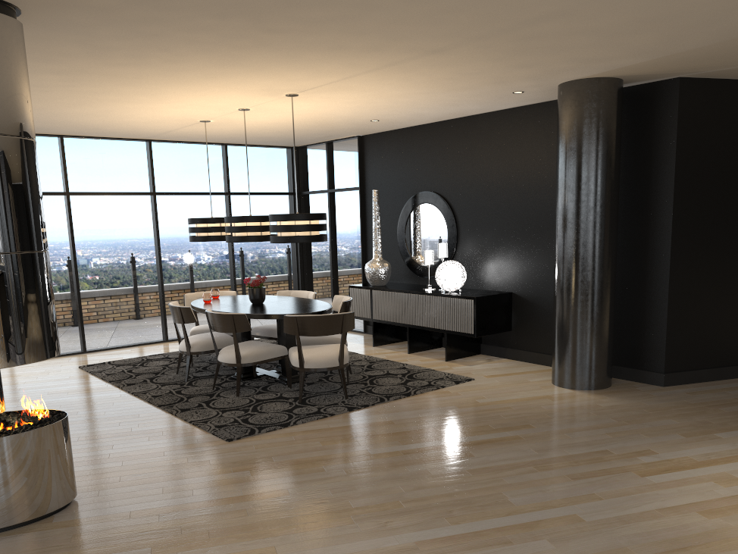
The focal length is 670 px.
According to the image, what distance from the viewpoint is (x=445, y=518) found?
3.52m

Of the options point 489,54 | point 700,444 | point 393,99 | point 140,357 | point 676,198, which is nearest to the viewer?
point 700,444

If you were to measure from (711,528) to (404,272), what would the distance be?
5.85 m

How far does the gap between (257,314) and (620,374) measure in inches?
140

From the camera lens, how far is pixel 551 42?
466 cm

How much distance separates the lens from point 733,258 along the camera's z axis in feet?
20.5

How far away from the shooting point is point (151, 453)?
470 cm

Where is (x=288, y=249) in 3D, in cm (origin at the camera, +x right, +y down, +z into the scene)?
(-126, -42, 1055)

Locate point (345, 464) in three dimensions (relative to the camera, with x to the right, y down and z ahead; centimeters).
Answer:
(-16, 125, 438)

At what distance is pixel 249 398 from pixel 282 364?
687 millimetres

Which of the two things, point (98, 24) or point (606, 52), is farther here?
point (606, 52)

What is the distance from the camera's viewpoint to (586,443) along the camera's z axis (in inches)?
183

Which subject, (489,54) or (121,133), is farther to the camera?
(121,133)

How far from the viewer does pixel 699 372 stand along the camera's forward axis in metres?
6.23

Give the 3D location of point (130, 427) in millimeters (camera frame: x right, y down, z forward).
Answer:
(-1941, 1219, 5363)

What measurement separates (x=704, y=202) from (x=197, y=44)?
4510 millimetres

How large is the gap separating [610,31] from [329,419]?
3439 millimetres

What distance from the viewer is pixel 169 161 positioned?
9.34 meters

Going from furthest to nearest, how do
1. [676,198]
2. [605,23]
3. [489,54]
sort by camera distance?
[676,198] > [489,54] > [605,23]

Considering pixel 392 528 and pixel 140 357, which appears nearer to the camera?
pixel 392 528

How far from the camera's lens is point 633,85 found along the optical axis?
6265mm

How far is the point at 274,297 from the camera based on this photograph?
7.61 m

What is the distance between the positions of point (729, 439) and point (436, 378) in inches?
108
